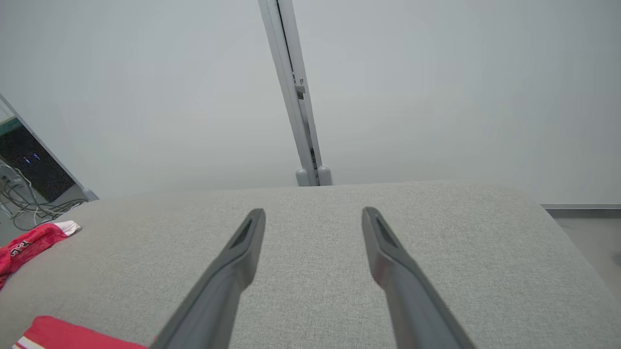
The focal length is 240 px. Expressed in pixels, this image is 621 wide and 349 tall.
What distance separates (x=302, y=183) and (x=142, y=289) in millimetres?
533

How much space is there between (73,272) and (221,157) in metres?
0.479

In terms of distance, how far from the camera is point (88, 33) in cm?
62.1

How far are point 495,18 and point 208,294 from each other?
26.35 inches

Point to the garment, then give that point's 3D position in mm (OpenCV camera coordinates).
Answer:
(62, 335), at (-321, 207, 276)

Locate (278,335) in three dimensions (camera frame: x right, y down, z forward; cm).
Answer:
(-3.5, 17.3, 24.4)

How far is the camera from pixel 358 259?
0.307m

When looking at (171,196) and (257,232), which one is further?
(171,196)

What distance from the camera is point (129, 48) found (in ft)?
2.076

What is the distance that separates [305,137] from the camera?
0.714 meters

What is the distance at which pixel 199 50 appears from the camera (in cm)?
60.9

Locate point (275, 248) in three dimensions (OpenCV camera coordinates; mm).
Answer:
(-51, 108, 345)

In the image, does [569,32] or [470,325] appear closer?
[470,325]

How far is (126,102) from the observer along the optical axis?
72.4cm

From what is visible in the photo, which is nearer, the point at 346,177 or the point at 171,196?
the point at 171,196

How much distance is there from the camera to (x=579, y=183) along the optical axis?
0.636 m

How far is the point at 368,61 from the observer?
0.572m

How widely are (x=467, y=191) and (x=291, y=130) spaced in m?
0.465
